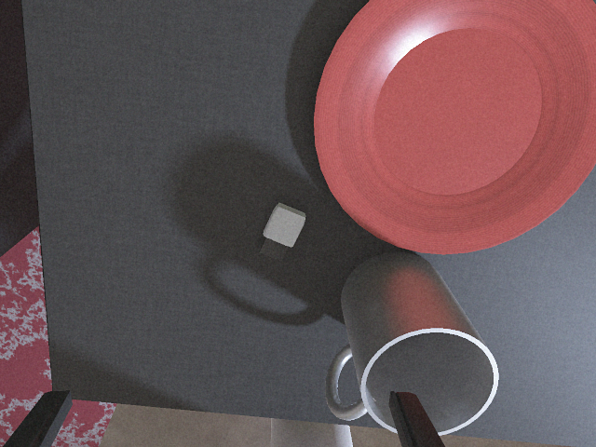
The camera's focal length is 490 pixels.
Query: Is the plate @ 464,116 less than 800 mm away from where the picture was taken? Yes or no?
Result: Yes
Query: Tell me which of the spot at pixel 263,444 and the spot at pixel 210,175 sits nearer to the lens.
Result: The spot at pixel 210,175
Query: Which one's nearer, the plug @ 281,231 or the spot at pixel 519,400?
Result: The plug @ 281,231
Query: The mug @ 414,363 — depth in millimetres? A rough figure will do.
Result: 398 mm
Query: What's the camera's distance to the spot at pixel 7,315 in millimetres? A rough figure will do.
Result: 1218 mm
Query: depth check: the spot at pixel 221,60 vs the spot at pixel 33,255, which is farther
Result: The spot at pixel 33,255
